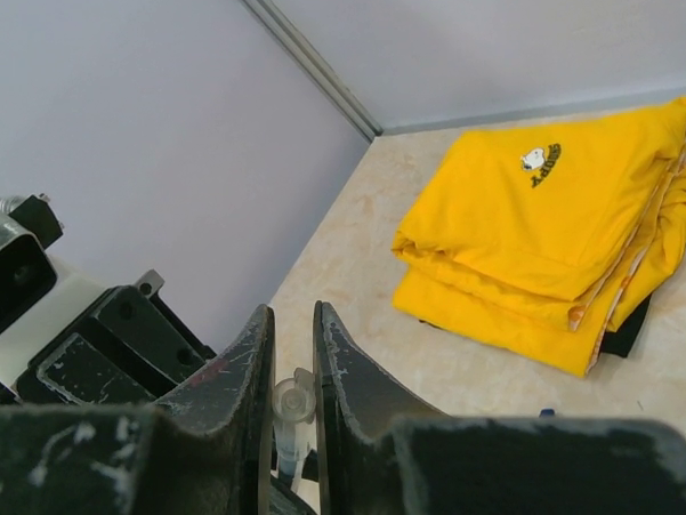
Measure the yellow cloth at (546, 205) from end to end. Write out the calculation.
Actual size ≈ 27.3 cm
Edge pixels: (440, 168), (681, 252)
Size in the image = √((681 − 440)² + (252 − 168)²) = 255 px
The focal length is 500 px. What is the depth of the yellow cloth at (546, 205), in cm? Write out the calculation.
Depth = focal length × actual size ÷ size in the image = 500 × 27.3 ÷ 255 = 53.5 cm
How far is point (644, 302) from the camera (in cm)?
42.8
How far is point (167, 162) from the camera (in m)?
0.799
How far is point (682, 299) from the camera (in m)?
0.413
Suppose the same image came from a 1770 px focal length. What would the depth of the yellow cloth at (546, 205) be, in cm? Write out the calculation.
Depth = focal length × actual size ÷ size in the image = 1770 × 27.3 ÷ 255 = 189.5 cm
